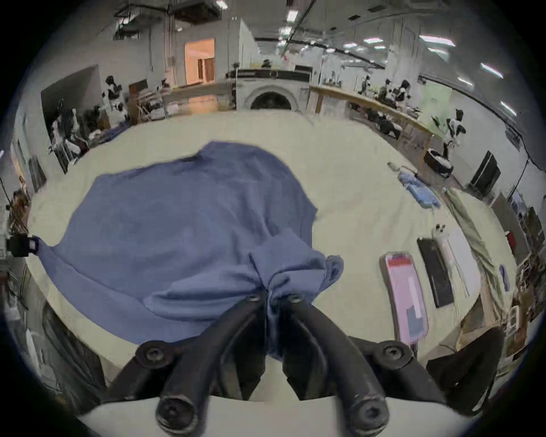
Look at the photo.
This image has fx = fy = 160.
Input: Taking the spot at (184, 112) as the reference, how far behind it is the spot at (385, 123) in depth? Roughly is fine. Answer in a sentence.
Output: That's about 138 centimeters.
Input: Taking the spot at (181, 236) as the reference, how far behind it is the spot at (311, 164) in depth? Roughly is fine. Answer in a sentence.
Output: That's about 17 centimeters.
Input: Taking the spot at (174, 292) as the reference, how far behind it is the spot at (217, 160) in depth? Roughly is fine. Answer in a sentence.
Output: That's about 21 centimeters.
